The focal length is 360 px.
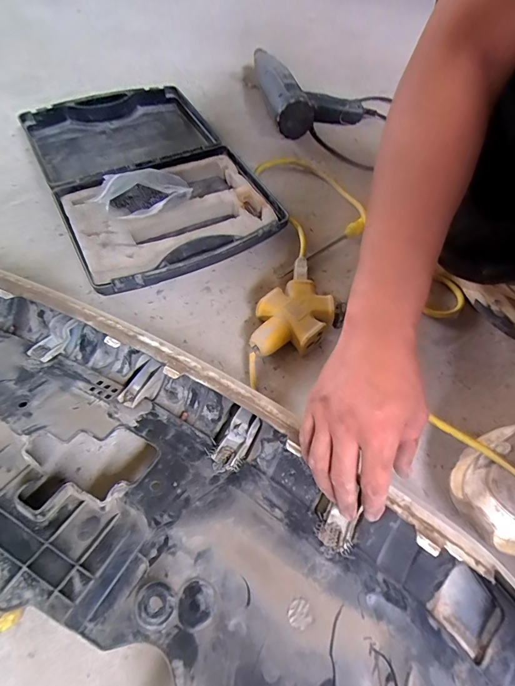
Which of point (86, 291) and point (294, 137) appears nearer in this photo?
point (86, 291)

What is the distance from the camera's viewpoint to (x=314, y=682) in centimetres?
24.7

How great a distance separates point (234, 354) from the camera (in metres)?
0.439

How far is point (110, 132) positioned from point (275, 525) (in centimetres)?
67.1

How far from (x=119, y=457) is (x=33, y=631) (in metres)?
0.145

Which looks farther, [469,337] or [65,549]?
[469,337]

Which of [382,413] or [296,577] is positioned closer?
[382,413]

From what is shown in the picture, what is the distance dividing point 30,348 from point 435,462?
459 mm

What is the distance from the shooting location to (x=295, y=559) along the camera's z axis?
0.300 m

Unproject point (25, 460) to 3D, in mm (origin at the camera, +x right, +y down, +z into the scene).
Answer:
(-216, 110, 333)

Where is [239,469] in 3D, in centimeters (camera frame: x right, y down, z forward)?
(-1.8, 12.1, 34.4)

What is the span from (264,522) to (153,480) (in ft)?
0.349

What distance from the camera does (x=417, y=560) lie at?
0.998 ft

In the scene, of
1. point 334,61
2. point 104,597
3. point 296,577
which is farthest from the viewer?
point 334,61

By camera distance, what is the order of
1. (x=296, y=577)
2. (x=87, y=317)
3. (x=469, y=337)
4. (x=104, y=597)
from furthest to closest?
(x=469, y=337) > (x=87, y=317) > (x=296, y=577) > (x=104, y=597)

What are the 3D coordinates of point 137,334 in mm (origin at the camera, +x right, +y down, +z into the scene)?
(-129, -9, 385)

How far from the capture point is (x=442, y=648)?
0.273 m

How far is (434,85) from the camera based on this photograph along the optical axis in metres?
0.264

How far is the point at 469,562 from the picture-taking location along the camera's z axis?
26.7 cm

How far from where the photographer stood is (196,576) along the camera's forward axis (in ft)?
0.903

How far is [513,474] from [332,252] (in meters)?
0.352

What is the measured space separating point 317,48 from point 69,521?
0.819 m

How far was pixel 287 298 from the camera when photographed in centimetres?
43.7
